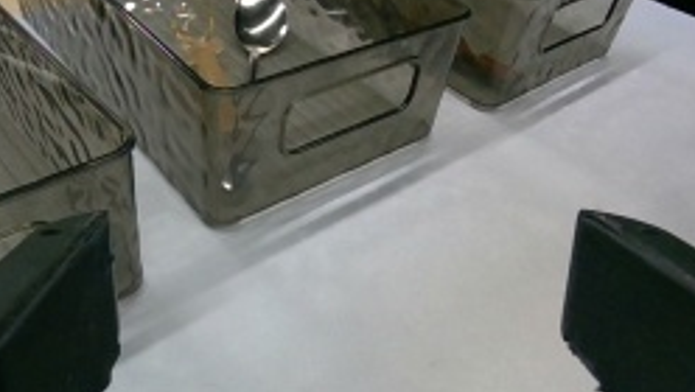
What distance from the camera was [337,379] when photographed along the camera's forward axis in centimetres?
23.0

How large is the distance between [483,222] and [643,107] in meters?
0.18

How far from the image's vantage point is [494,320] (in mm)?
264

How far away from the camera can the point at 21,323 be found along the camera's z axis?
0.209 ft

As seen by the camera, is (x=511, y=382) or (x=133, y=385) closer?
(x=133, y=385)

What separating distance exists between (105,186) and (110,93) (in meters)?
0.14

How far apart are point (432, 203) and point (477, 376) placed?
0.10m

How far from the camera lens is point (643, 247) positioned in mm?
84

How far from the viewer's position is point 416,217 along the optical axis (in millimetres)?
306

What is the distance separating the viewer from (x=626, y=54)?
0.47m

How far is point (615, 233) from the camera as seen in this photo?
3.47 inches

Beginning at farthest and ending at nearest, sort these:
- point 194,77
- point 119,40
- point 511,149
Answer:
point 511,149
point 119,40
point 194,77

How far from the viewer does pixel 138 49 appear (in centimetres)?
26.3

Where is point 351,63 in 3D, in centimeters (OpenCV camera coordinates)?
(0.1, -5.8, 26.5)

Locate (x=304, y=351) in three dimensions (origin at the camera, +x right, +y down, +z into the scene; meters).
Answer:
(-0.018, 0.061, 0.237)

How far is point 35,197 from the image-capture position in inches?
7.00

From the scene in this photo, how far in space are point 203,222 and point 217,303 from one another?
0.05 meters

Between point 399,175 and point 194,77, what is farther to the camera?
point 399,175

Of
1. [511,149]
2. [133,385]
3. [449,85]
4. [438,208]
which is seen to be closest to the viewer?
[133,385]

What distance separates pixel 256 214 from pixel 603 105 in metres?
0.25

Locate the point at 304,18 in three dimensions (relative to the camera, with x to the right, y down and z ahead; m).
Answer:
(-0.030, -0.120, 0.412)

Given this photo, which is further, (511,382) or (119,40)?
(119,40)

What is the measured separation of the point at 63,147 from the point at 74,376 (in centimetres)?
20.8
